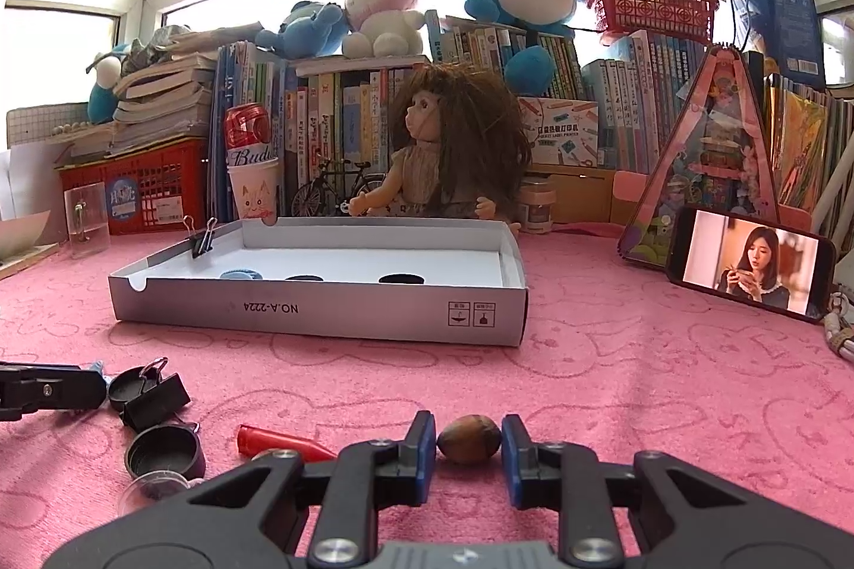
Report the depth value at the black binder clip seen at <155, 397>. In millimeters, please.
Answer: 164 mm
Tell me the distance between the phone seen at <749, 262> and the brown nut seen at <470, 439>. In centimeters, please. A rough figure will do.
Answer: 34 cm
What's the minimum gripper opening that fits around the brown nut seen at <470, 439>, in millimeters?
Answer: 21 mm
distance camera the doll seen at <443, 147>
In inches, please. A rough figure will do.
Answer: 20 in
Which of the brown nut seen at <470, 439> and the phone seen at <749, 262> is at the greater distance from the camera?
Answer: The phone
